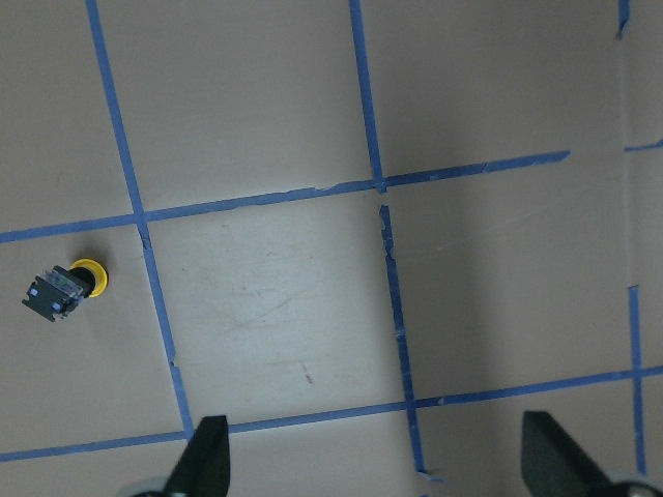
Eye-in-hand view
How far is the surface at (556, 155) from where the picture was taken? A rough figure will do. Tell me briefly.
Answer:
The surface at (556, 155) appears at a camera distance of 0.46 meters.
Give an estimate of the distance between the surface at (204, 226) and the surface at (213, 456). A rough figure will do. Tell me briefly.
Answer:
From the surface at (204, 226) to the surface at (213, 456) it is 0.37 meters.
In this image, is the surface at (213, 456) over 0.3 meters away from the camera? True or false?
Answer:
false
